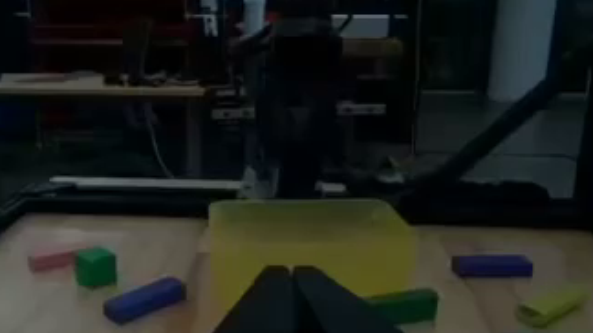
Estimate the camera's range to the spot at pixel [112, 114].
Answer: About 355.2cm.
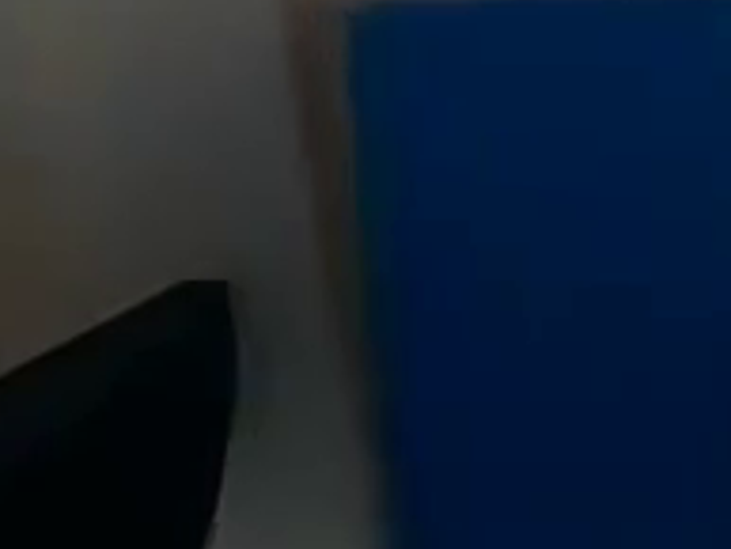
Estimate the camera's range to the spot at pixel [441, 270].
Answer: About 9.0cm.
